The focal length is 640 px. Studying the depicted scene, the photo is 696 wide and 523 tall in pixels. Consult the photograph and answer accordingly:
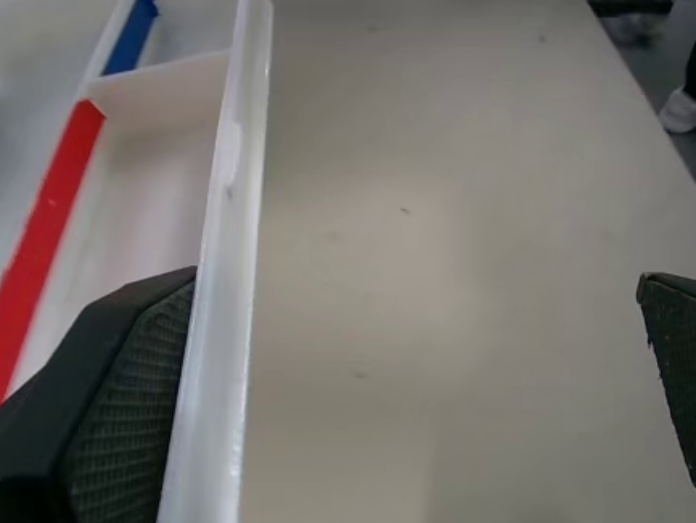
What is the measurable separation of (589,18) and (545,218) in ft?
0.391

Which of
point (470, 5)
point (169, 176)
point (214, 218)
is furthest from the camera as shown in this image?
point (470, 5)

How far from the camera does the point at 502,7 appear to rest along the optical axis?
24.4cm

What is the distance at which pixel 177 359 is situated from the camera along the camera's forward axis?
0.276 ft

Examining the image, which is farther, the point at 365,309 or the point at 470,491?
the point at 365,309

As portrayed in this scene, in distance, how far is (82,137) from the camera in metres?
0.156

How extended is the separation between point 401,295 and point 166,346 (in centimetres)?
7.6

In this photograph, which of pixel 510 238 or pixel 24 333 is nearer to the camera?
pixel 24 333

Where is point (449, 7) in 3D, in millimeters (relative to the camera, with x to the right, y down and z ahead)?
(39, -99, 243)

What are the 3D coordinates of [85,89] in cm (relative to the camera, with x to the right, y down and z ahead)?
(-6.4, -4.2, 15.8)

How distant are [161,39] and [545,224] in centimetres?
12.2

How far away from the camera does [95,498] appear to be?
6.3 centimetres

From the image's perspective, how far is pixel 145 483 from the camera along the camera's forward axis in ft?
0.239

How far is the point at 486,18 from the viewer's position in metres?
0.238

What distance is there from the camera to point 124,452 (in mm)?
69

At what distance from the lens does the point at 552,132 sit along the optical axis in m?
0.192

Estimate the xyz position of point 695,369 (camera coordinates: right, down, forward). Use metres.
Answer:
(0.047, 0.015, 0.084)

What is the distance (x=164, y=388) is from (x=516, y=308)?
0.091 metres

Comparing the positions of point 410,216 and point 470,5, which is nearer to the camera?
point 410,216

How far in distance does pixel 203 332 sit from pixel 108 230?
71 mm

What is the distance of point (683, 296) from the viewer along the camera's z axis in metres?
0.088

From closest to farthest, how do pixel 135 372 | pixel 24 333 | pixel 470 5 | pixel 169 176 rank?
pixel 135 372 → pixel 24 333 → pixel 169 176 → pixel 470 5

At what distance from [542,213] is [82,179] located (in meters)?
0.116
